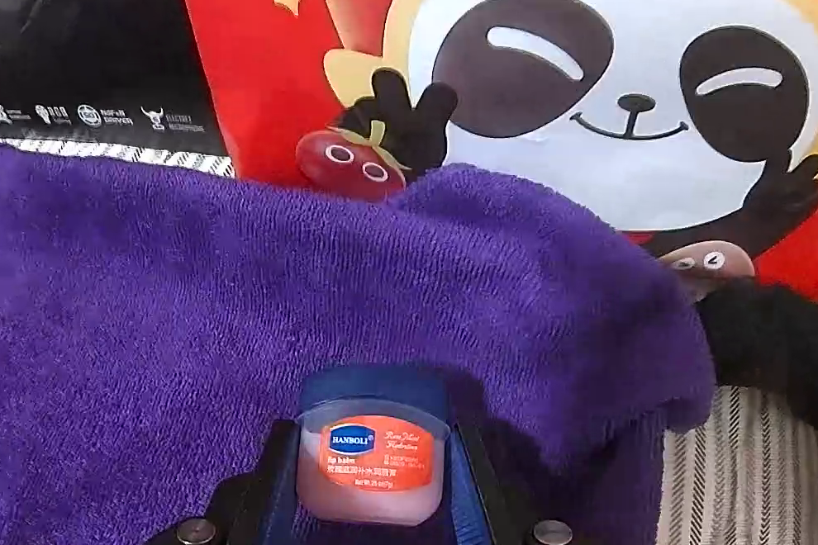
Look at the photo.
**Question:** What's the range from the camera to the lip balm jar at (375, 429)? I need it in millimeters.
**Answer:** Approx. 109 mm

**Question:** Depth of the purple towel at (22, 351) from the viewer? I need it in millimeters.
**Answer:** Approx. 138 mm

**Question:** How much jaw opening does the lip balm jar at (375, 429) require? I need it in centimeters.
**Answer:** Approx. 3.3 cm

